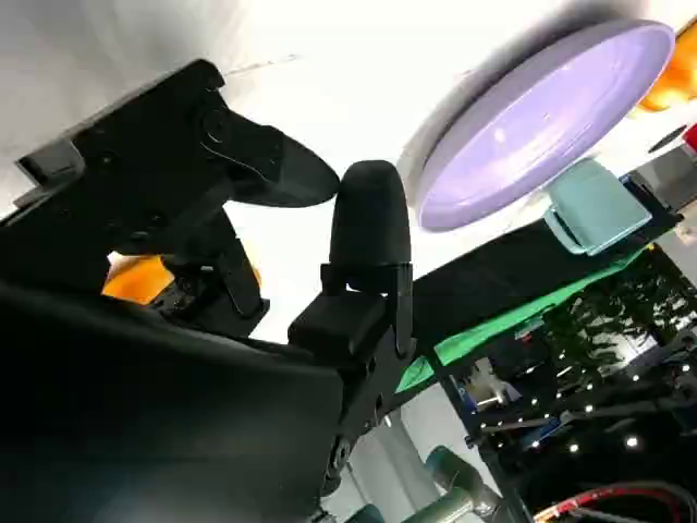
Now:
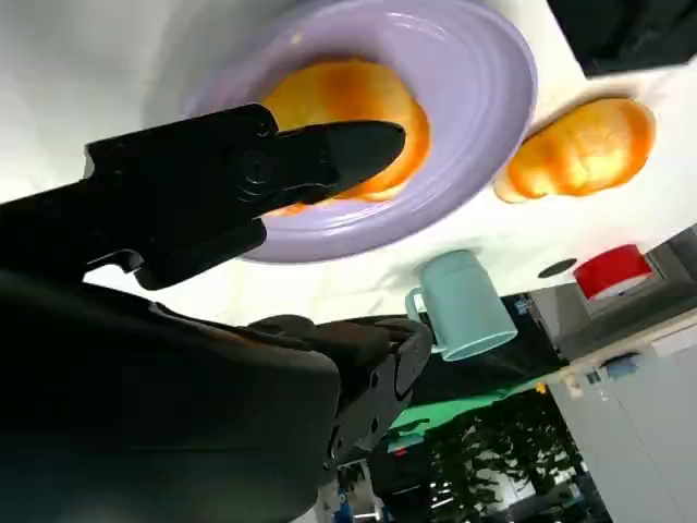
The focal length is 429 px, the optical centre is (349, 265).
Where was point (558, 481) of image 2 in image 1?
[679, 327]
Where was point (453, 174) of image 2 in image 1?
[591, 117]
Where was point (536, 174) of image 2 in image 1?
[666, 95]
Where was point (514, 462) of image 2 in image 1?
[630, 321]
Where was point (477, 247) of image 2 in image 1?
[596, 152]
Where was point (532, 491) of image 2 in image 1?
[653, 344]
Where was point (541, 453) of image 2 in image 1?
[657, 306]
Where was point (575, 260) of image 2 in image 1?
[685, 127]
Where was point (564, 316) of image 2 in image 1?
[661, 166]
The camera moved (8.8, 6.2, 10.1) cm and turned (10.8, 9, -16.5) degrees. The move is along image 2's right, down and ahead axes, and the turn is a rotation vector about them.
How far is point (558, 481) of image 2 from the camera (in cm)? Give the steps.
Same point in image 1: (679, 327)
Lens distortion: small
Corrected for the turn = (679, 327) rotated by (-10.8, -9, 16.5) degrees = (560, 482)
Disparity in x = 560 − 558 = 2 px, too small to triangulate
Depth by eye ≈ 399.7 cm
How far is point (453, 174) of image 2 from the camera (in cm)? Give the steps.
Same point in image 1: (591, 117)
Lens distortion: small
Corrected for the turn = (591, 117) rotated by (-10.8, -9, 16.5) degrees = (521, 266)
Disparity in y = 266 − 174 = 92 px
Pixels from centre = 266 − 265 = 1 px
Depth = (focal length × move down − pixels from centre × move ahead) ÷ disparity = (429 × 6.2 − 1 × 10.1) ÷ 92 = (2659.8 − 10.1) ÷ 92 = 2649.7 ÷ 92 = 28.8 cm
